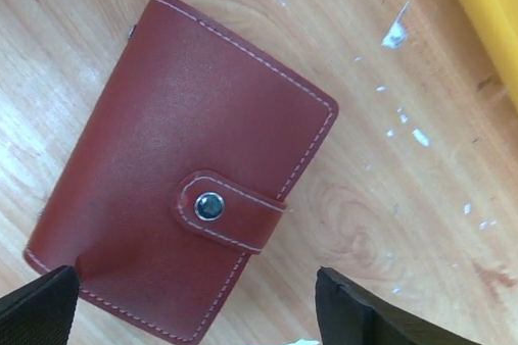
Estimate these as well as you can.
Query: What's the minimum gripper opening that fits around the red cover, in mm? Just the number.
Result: 72
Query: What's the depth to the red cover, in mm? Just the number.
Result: 140
